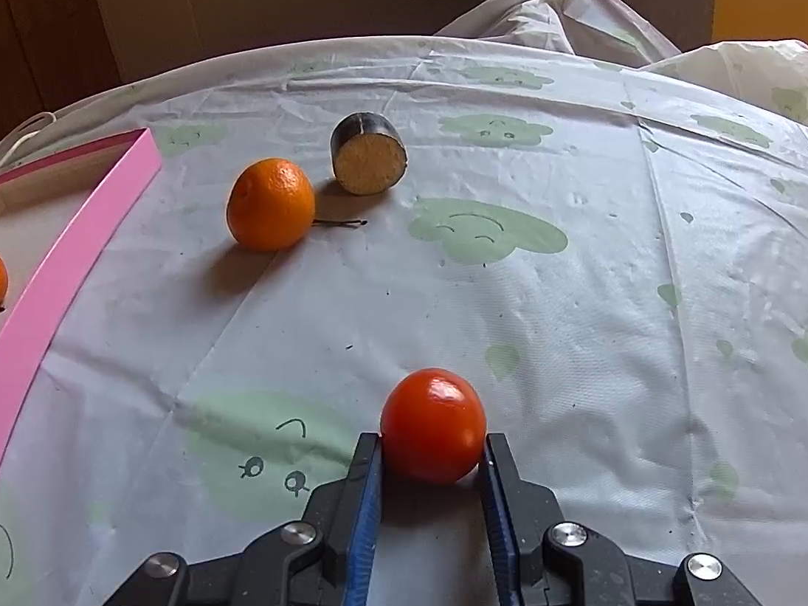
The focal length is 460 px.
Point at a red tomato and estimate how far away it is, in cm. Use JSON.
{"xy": [434, 418], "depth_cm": 11.2}
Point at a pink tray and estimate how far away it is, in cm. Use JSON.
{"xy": [49, 215], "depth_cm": 22.7}
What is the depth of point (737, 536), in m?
0.101
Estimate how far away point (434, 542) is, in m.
0.109
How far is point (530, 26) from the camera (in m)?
0.465
